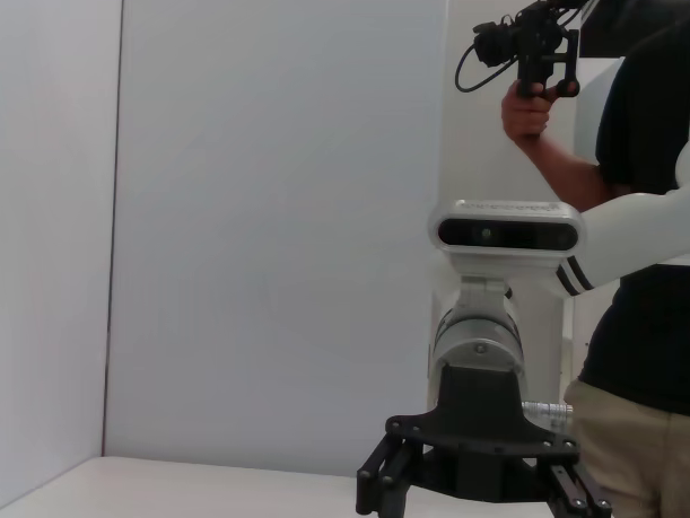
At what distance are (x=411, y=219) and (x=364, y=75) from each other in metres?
0.186

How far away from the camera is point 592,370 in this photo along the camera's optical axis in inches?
39.44

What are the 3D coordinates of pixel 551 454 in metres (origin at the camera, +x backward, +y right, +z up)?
(-0.368, 0.109, -0.104)

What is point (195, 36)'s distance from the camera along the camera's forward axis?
0.853m

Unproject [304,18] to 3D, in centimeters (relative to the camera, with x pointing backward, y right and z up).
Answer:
(-84.7, -5.0, 29.5)

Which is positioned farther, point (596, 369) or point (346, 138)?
point (596, 369)

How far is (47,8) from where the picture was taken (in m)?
0.694

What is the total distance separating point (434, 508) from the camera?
0.716m

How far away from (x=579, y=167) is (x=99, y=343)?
0.686m

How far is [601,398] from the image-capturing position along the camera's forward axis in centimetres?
97.9

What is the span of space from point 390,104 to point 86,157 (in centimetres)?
35.9

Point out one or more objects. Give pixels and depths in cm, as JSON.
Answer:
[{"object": "person", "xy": [654, 323], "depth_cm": 93.8}]

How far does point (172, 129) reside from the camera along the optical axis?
33.49 inches

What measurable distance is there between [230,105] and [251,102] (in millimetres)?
25

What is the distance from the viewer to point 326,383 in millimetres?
827

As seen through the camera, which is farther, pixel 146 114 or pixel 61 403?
pixel 146 114

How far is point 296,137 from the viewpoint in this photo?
84.1cm
